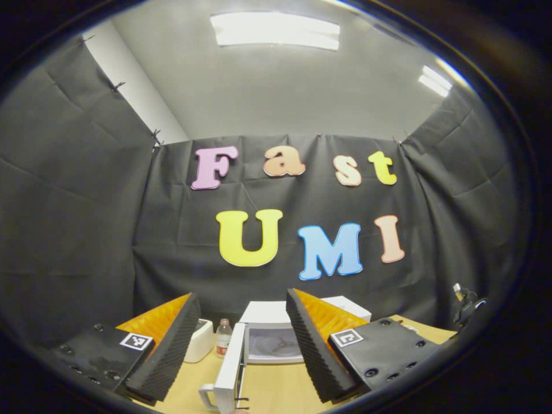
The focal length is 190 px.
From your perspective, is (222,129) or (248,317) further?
(222,129)

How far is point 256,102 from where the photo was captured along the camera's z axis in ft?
7.09

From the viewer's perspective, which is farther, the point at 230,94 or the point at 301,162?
the point at 230,94

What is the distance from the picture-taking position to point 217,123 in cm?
248.4

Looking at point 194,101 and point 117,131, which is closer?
point 117,131

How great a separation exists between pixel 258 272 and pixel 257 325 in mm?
402

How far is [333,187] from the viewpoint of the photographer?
1.06m

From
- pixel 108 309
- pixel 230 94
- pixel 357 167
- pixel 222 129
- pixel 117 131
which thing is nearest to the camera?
pixel 108 309

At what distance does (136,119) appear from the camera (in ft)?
2.81

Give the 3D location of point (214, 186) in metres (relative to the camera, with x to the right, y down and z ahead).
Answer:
(-0.366, -0.141, 1.046)

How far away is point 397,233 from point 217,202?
1126 mm

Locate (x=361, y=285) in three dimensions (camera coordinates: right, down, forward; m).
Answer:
(0.486, 0.467, 0.840)

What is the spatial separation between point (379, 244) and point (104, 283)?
1.49m

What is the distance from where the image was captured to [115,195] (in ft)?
2.31

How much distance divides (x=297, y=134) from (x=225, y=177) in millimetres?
639

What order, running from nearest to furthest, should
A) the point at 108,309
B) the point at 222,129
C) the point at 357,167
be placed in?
the point at 108,309 < the point at 357,167 < the point at 222,129

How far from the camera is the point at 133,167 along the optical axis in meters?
0.86

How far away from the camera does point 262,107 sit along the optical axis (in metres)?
2.25

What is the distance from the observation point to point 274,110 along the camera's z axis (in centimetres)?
228.3

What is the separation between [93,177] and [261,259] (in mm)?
977

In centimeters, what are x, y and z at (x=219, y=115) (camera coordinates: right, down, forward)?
(-76.7, -155.7, 233.9)

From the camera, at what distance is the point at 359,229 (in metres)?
0.98

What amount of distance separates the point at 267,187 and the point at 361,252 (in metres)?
0.68
